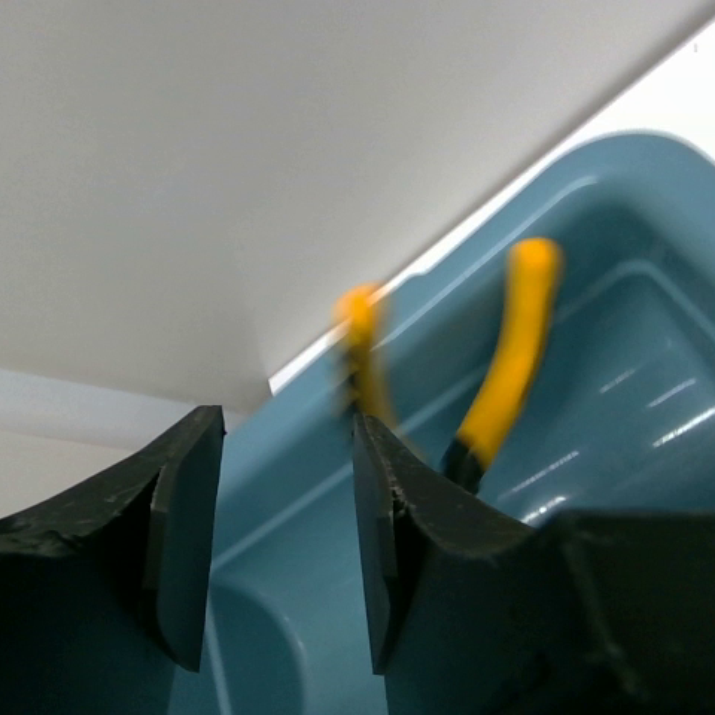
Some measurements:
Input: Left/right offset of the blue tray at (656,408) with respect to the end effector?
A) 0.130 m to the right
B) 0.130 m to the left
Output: A
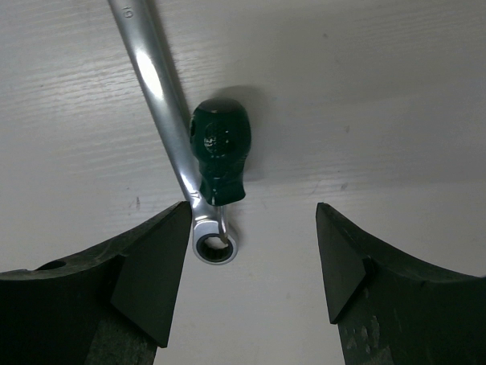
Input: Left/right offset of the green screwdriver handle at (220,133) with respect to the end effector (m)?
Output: 0.016 m to the left
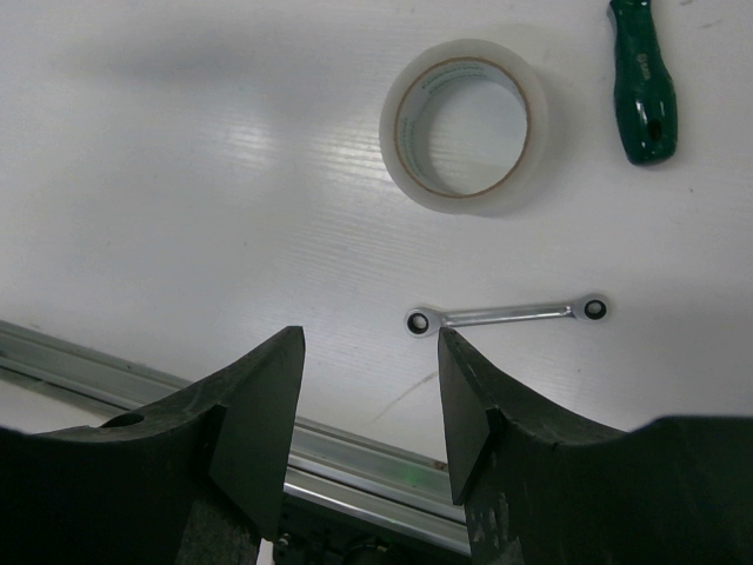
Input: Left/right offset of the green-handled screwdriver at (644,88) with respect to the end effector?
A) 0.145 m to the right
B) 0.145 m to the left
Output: A
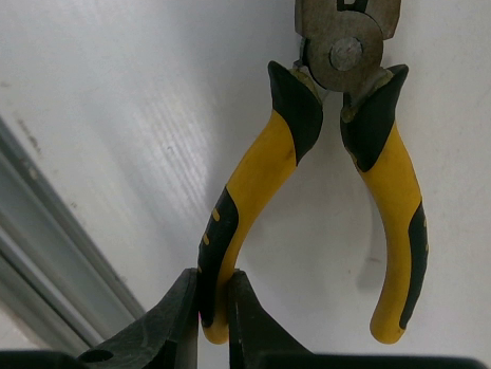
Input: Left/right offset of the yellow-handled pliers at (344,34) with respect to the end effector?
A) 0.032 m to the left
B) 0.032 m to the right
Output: B
